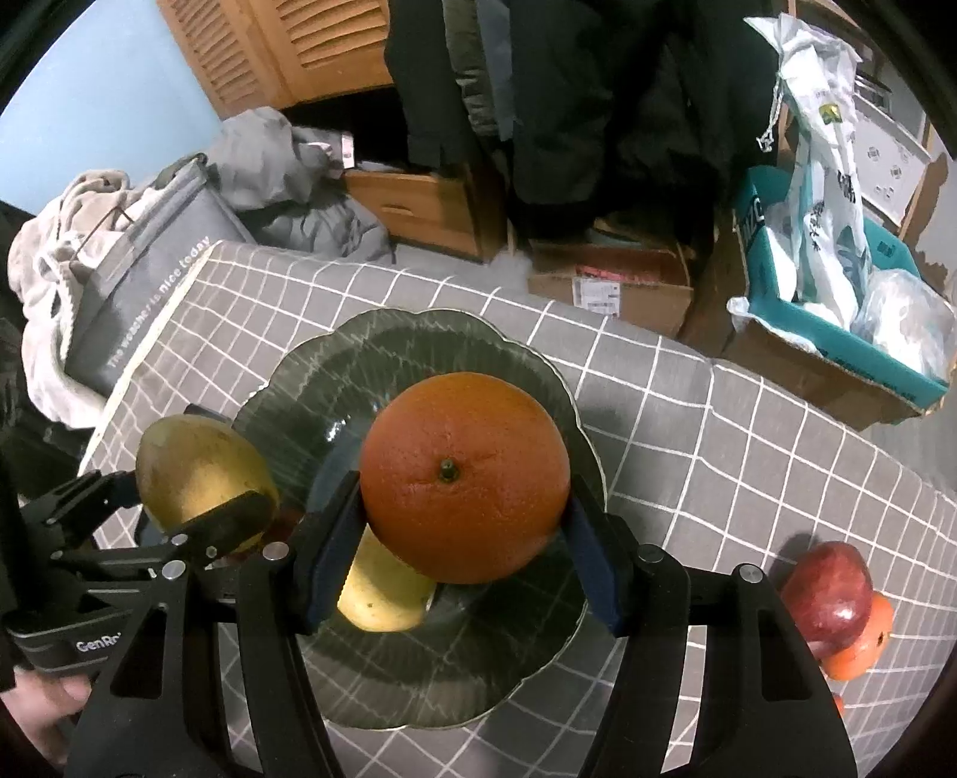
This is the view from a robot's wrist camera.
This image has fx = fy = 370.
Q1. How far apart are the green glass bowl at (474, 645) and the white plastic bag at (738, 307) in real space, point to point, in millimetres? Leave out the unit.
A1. 372

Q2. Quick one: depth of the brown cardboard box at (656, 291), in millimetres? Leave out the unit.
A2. 498

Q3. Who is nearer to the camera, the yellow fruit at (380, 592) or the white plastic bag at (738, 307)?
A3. yellow fruit

